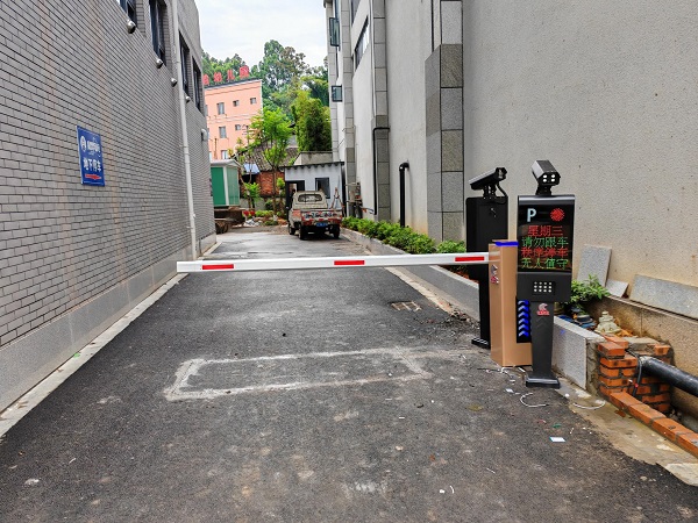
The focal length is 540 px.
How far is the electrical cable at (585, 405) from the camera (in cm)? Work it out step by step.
Edges: (568, 399), (606, 403)
True size ≈ 26.7 cm
Apparent size = √((606 − 568)² + (403 − 399)²) = 38 px
Depth = focal length × true size / apparent size = 540 × 26.7 / 38 = 379.4 cm
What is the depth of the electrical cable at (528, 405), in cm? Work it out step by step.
Edges: (519, 399), (548, 405)
True size ≈ 21.2 cm
Apparent size = √((548 − 519)² + (405 − 399)²) = 30 px
Depth = focal length × true size / apparent size = 540 × 21.2 / 30 = 381.6 cm
